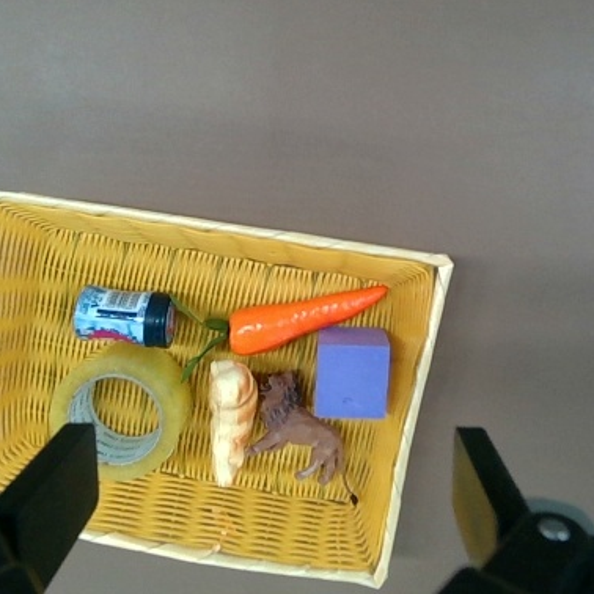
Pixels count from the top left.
In the gripper's frame, what is the left/right and up/down move toward the tape seen at (x=126, y=456) (mm)? Positive means right and up.
[-158, -192]
Should the hand be moved left or right to match up with the purple block?
right
The toy carrot is to the right of the end effector, true? True or false?
false
How much further along its pointing direction must the tool tip go to reach the level of the purple block (mm)?
322
